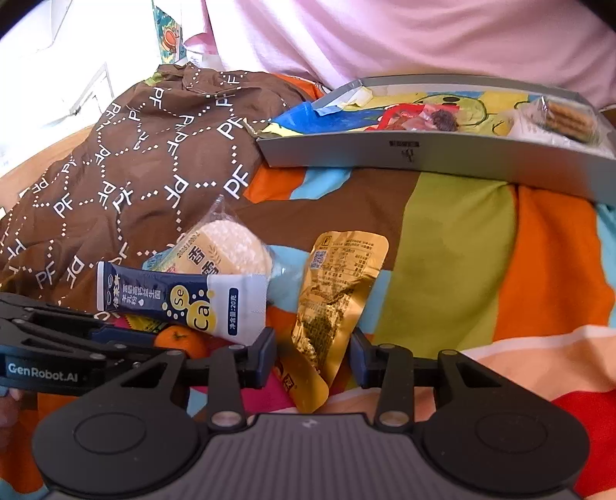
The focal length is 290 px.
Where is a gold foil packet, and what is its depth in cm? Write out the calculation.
Location: (345, 262)
Edges: (290, 395), (358, 231)
Apparent size = √((358 − 290)² + (395 − 231)²) = 178 px
Physical size ≈ 9.4 cm
Depth = focal length × physical size ÷ apparent size = 290 × 9.4 ÷ 178 = 15.3 cm
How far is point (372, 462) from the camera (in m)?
0.041
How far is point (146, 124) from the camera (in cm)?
34.2
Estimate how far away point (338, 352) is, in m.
0.127
